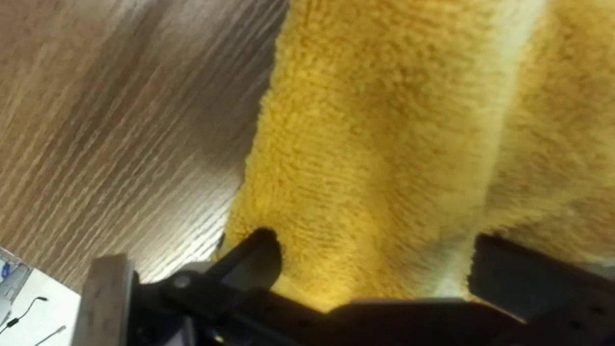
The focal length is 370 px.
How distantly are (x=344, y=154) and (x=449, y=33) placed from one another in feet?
0.152

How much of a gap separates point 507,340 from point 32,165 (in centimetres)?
16.9

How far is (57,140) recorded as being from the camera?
0.460ft

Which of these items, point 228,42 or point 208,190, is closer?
point 228,42

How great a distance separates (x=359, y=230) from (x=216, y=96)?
0.068 m

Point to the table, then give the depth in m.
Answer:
[103, 120], 0.134 m

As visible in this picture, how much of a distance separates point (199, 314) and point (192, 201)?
0.065m

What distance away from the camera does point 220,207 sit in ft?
0.480

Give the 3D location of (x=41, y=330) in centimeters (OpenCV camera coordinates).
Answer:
(-87.9, 52.1, 121.9)

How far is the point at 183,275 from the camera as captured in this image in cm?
10.2

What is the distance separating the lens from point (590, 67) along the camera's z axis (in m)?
0.103

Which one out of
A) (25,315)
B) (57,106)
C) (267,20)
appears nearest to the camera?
(267,20)

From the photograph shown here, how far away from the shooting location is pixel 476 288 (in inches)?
5.09

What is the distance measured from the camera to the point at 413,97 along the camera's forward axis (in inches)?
4.32

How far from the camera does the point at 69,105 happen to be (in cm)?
13.3

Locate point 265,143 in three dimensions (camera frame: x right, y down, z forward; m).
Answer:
(-0.015, -0.010, 0.128)

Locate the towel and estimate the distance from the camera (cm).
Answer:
(373, 120), 11.7 cm

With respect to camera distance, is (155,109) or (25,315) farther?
(25,315)

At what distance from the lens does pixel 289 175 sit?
12.8 centimetres
